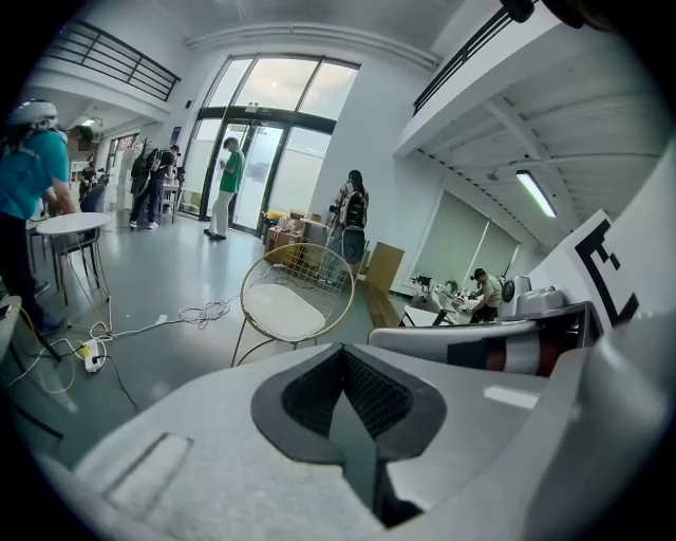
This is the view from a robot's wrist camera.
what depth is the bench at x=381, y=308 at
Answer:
2228 mm
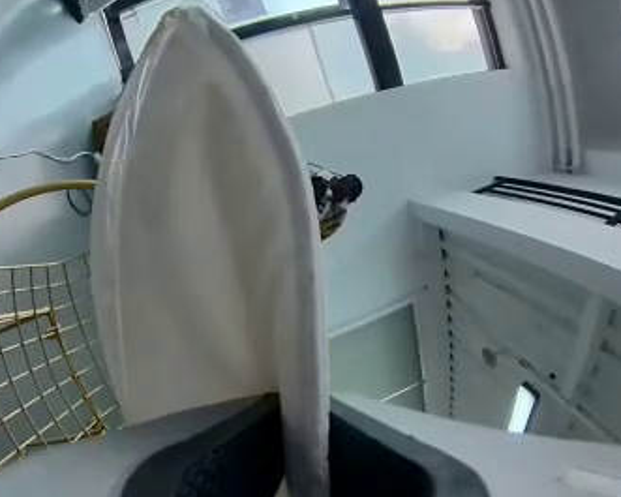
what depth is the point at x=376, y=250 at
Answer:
2986 mm
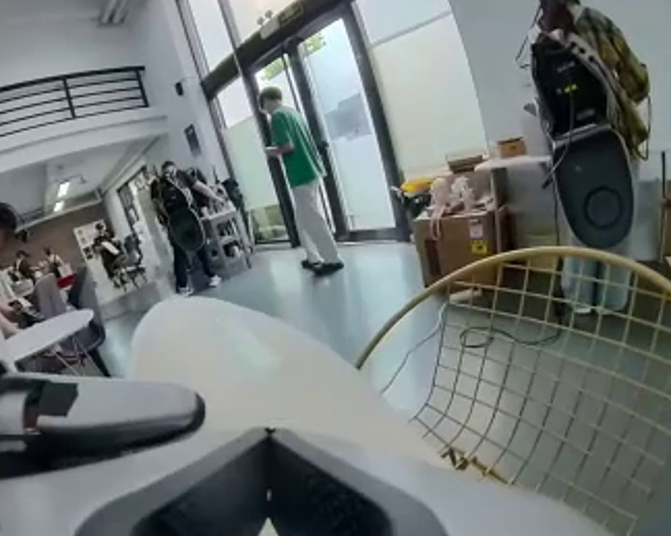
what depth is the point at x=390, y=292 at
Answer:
2168 mm
